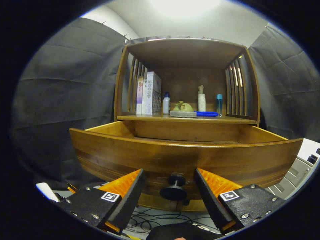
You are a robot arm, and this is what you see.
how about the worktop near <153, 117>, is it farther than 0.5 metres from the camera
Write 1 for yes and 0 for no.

0

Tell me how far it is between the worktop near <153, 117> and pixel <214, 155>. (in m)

0.273 metres.

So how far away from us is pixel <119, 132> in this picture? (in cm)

39.7 centimetres.

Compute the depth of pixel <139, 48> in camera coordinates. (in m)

0.409 metres.

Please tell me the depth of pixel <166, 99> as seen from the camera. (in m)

0.575 metres.

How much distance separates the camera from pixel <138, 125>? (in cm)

50.9 centimetres.

